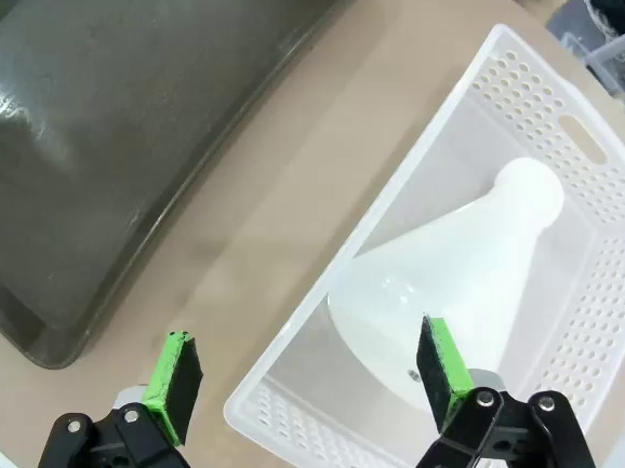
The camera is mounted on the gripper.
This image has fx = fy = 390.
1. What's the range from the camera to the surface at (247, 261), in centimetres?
24.7 centimetres
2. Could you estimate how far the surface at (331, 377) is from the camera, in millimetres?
246 millimetres
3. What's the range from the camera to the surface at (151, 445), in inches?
3.0 inches
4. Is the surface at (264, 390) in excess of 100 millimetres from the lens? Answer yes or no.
yes
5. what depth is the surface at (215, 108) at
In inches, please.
9.9 inches
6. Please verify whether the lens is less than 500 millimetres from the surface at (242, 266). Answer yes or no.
yes
